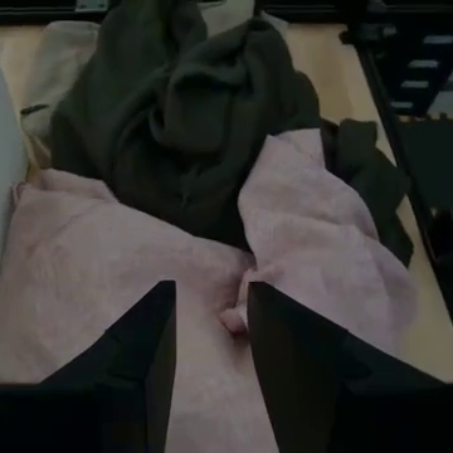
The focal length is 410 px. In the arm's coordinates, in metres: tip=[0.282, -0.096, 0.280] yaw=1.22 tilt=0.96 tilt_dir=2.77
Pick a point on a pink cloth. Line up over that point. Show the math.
Pink cloth: at (123, 272)
Where the gripper would land: (185, 425)
Gap right in the picture ≈ -0.047 m
Gap up in the picture ≈ 0.108 m
Picture right, in the arm's axes = (cos(yaw), sin(yaw)) = (cos(1.22), sin(1.22)) = (0.344, 0.939)
Picture up, in the arm's axes = (-sin(yaw), cos(yaw)) = (-0.939, 0.344)
Move = gap right · picture right + gap up · picture up = -0.047 · (0.344, 0.939) + 0.108 · (-0.939, 0.344) = (-0.118, -0.007) m
Target = tip + move = (0.282, -0.096) + (-0.118, -0.007) = (0.164, -0.103) m
Length of the move = √((-0.118)² + (-0.007)²) = 0.118 m
Lined up before moving (within 0.02 m)? 0.118 ≥ 0.02, so no
